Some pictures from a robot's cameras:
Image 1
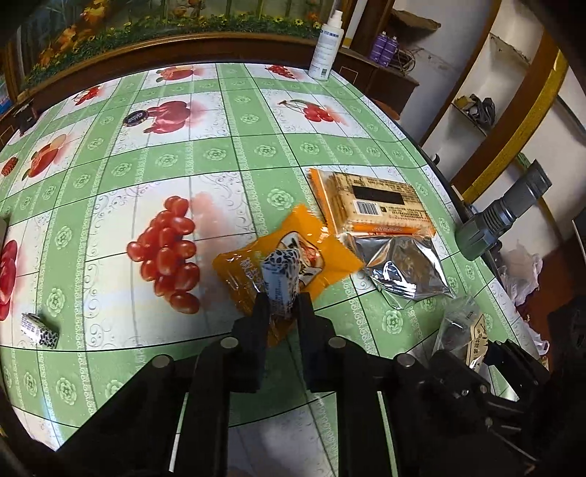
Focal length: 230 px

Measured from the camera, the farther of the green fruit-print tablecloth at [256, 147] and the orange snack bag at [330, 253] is the green fruit-print tablecloth.
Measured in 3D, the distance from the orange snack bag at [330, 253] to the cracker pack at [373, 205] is 6.7 cm.
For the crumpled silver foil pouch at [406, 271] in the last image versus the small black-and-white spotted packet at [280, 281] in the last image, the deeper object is the crumpled silver foil pouch.
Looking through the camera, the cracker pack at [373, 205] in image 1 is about 18.3 cm away.
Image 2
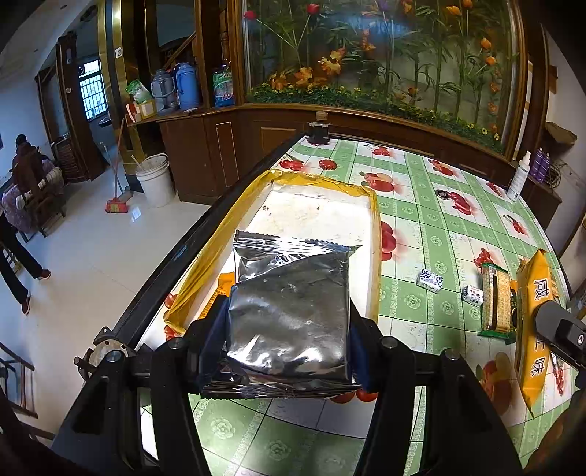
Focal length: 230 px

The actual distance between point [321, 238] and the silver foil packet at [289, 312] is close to 22.2 cm.
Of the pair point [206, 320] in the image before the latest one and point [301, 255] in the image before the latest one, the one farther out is point [301, 255] in the image before the latest one.
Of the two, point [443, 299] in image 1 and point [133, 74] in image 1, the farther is point [133, 74] in image 1.
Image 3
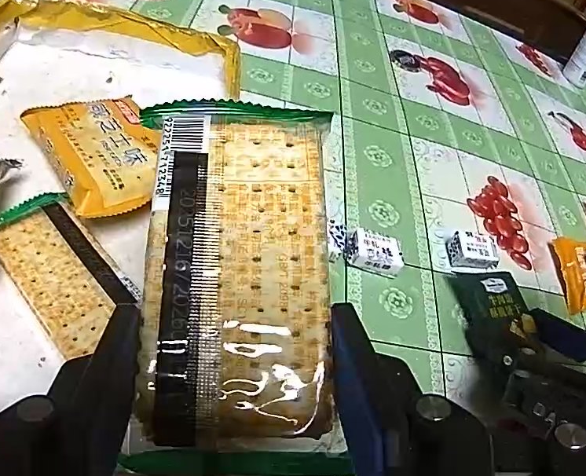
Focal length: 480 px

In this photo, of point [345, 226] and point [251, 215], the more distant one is point [345, 226].
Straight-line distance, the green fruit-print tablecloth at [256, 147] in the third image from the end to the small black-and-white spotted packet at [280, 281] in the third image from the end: 16.3 cm.
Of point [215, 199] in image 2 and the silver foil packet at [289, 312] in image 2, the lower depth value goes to the silver foil packet at [289, 312] in image 2.
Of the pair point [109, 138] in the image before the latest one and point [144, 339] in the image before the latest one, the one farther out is point [109, 138] in the image before the latest one.
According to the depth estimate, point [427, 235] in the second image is 31.4 cm from the camera.
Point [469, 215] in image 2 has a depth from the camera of 35.5 cm.
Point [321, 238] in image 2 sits 31.2 cm from the camera.
